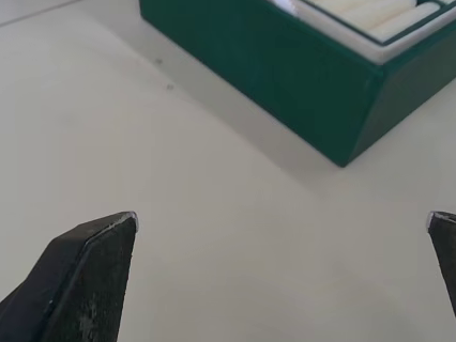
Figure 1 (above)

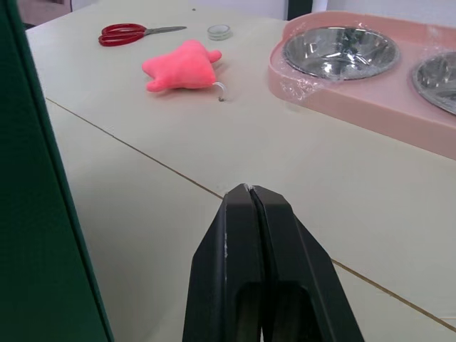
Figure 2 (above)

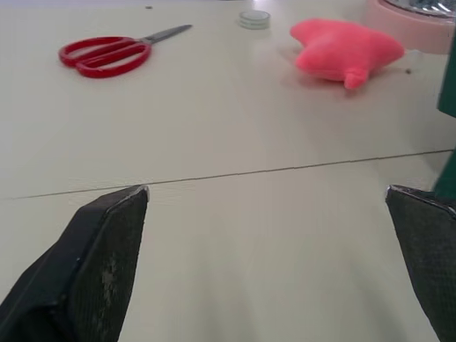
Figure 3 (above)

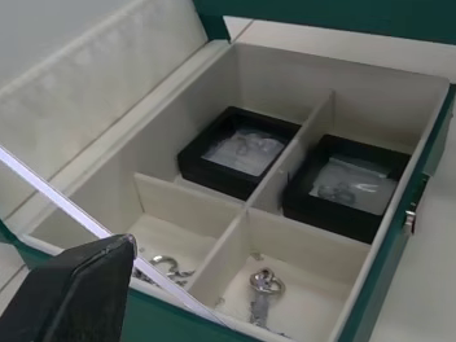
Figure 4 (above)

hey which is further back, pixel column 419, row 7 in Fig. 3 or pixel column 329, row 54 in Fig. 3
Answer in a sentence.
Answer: Between pixel column 329, row 54 in Fig. 3 and pixel column 419, row 7 in Fig. 3, the one that lies farther from the camera is pixel column 419, row 7 in Fig. 3.
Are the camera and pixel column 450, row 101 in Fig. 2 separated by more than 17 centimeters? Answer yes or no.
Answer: Yes.
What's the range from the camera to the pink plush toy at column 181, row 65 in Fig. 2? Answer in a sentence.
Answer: The distance between the lens and the pink plush toy at column 181, row 65 in Fig. 2 is 35.5 centimeters.
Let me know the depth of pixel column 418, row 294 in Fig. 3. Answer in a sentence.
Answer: Seen from the camera, pixel column 418, row 294 in Fig. 3 lies at a depth of 8.2 centimeters.
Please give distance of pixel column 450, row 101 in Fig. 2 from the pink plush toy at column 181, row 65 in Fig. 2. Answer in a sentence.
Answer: The vector from pixel column 450, row 101 in Fig. 2 to the pink plush toy at column 181, row 65 in Fig. 2 has a length of 30.1 centimeters.
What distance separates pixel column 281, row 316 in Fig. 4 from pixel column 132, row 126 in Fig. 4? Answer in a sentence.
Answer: From pixel column 281, row 316 in Fig. 4 to pixel column 132, row 126 in Fig. 4 it is 14.5 centimeters.
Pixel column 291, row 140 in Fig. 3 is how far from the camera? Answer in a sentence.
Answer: The range from the camera to pixel column 291, row 140 in Fig. 3 is 27.0 centimeters.
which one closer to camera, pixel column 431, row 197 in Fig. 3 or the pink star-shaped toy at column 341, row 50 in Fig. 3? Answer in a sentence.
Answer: The nearer to the camera, of pixel column 431, row 197 in Fig. 3 and the pink star-shaped toy at column 341, row 50 in Fig. 3, is pixel column 431, row 197 in Fig. 3.
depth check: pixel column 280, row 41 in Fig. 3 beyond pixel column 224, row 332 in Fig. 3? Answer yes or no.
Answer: Yes.
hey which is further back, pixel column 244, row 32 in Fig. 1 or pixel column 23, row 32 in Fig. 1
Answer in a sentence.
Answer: Given pixel column 244, row 32 in Fig. 1 and pixel column 23, row 32 in Fig. 1, the farther one from the lens is pixel column 23, row 32 in Fig. 1.
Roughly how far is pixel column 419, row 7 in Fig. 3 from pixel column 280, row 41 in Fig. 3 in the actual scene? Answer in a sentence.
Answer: Between pixel column 419, row 7 in Fig. 3 and pixel column 280, row 41 in Fig. 3, the distance is 18.1 centimeters.
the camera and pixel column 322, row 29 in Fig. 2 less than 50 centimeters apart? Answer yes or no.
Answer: Yes.
